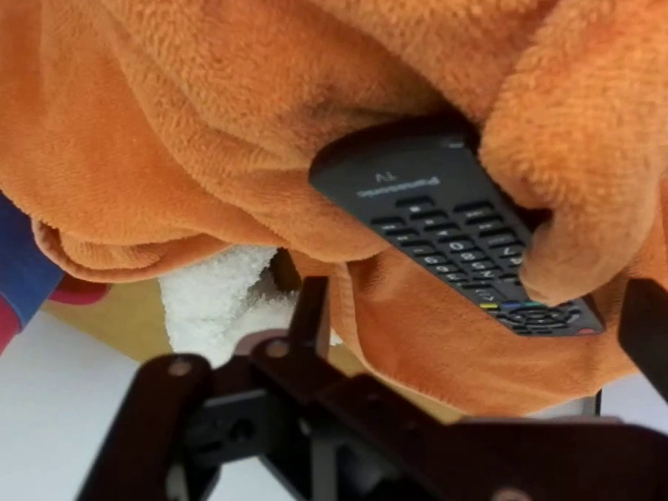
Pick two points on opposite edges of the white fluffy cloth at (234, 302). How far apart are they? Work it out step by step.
Actual size ≈ 6.5 cm
Opposite edges: (166, 330), (275, 287)
Size in pixels = √((275 − 166)² + (330 − 287)²) = 117 px
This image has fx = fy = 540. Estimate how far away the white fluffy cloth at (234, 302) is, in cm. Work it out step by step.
Depth = focal length × actual size ÷ size in pixels = 540 × 6.5 ÷ 117 = 30.0 cm
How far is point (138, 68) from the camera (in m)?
0.157
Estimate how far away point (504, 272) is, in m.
0.206
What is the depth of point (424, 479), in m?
0.073
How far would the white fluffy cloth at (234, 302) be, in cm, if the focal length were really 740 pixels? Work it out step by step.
Depth = focal length × actual size ÷ size in pixels = 740 × 6.5 ÷ 117 = 41.1 cm
